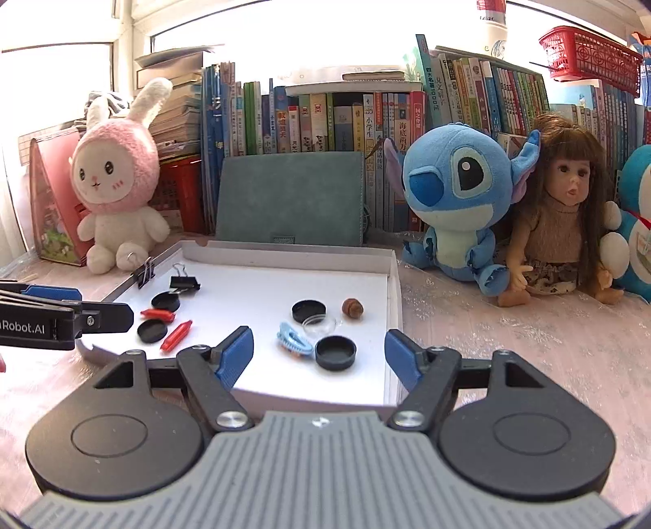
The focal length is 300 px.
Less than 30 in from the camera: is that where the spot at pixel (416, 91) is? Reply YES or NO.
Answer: YES
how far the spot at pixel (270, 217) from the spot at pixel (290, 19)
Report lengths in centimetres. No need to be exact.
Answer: about 55 cm
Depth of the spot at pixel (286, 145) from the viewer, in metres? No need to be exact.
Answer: about 0.46 m
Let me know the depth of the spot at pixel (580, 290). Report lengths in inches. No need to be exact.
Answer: about 12 in
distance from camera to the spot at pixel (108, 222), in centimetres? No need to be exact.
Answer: about 38 cm
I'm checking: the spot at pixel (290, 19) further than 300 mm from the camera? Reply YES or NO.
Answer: YES
